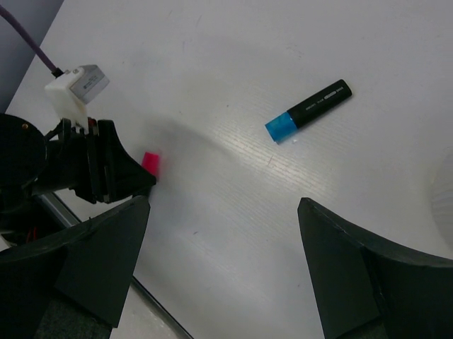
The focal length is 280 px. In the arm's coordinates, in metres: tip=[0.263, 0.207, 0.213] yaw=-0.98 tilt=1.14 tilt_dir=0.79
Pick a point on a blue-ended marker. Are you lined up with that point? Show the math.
Blue-ended marker: pixel (334, 94)
Spot straight below the gripper: (296, 218)
Error right in the picture ≈ 0.053 m
Error up in the picture ≈ 0.139 m
Picture right, in the arm's axes = (cos(yaw), sin(yaw)) = (cos(-0.98), sin(-0.98)) = (0.557, -0.830)
Picture up, in the arm's axes = (-sin(yaw), cos(yaw)) = (0.830, 0.557)
Move = error right * picture right + error up * picture up = 0.053 * (0.557, -0.830) + 0.139 * (0.830, 0.557) = (0.145, 0.033) m
Goal = tip + move = (0.263, 0.207) + (0.145, 0.033) = (0.408, 0.240) m
Length of the move = sqrt(0.145^2 + 0.033^2) = 0.149 m
Lined up (within 0.02 m)? 0.149 >= 0.02, so no
